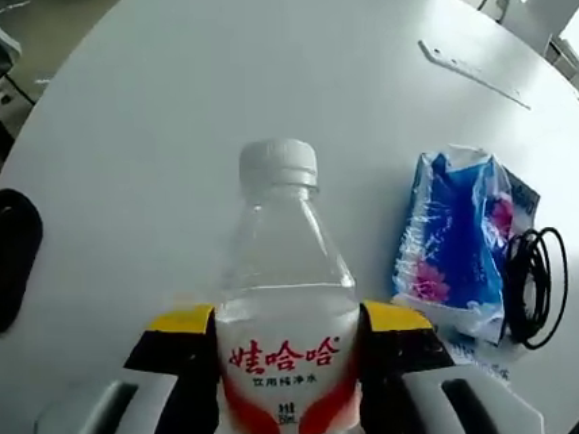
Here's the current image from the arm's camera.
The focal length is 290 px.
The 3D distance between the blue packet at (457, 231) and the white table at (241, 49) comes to 25 cm.
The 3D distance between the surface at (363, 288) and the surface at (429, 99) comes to 24 cm.
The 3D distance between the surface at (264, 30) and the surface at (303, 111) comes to 13 cm.
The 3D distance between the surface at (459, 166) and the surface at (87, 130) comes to 29 cm.
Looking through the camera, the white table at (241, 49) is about 24 cm away.
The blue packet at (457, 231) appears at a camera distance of 17 cm.
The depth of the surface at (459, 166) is 19 cm.
